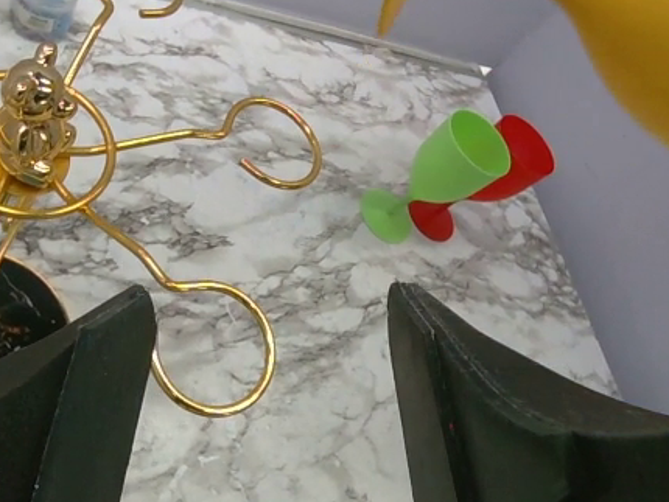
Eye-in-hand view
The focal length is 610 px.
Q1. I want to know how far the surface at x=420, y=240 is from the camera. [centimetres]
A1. 77.4

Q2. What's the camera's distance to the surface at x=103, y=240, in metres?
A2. 0.536

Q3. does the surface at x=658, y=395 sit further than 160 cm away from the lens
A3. no

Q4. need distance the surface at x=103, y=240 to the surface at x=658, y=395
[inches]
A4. 29.8

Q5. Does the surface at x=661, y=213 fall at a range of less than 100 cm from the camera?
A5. yes

